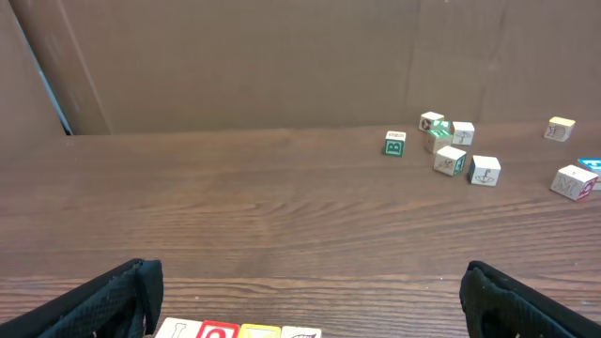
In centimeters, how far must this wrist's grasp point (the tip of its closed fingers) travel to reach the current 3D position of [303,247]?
24.0

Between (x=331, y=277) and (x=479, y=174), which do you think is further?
(x=479, y=174)

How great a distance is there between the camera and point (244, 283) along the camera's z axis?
29.4 centimetres

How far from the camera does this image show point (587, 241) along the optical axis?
12.42 inches

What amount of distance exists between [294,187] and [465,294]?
34.4cm

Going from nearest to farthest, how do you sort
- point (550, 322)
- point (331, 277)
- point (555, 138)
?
point (550, 322)
point (331, 277)
point (555, 138)

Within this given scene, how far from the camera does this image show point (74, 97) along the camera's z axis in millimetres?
637

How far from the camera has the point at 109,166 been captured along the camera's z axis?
51.6 centimetres

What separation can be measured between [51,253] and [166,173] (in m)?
0.182

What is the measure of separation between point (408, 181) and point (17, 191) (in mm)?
589

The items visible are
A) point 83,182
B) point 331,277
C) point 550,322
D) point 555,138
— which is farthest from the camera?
point 555,138

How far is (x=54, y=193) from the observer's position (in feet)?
1.479

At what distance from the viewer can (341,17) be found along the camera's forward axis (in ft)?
1.700

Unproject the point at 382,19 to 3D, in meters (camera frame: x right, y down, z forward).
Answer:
(0.137, -0.255, 0.514)

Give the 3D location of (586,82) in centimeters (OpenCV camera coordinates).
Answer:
(51.4, -15.8, 54.6)

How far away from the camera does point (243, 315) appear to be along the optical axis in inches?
10.40

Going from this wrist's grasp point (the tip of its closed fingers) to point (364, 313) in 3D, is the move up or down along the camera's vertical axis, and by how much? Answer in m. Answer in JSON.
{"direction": "down", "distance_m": 0.089}

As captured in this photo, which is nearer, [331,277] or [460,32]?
[331,277]

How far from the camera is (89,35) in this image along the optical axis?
1.861 ft

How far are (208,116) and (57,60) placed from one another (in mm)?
311

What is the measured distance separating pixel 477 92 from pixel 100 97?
0.750 metres

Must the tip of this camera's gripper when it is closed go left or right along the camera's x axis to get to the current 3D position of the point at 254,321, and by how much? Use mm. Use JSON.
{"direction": "left", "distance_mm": 39}

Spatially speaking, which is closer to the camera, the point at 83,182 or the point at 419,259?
the point at 419,259

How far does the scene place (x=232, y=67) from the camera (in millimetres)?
577

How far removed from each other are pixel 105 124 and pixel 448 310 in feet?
2.367

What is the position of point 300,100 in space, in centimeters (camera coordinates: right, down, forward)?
(-0.2, -13.5, 59.9)

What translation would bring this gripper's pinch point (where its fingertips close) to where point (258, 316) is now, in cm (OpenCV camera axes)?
(-3.6, 9.4, 16.7)
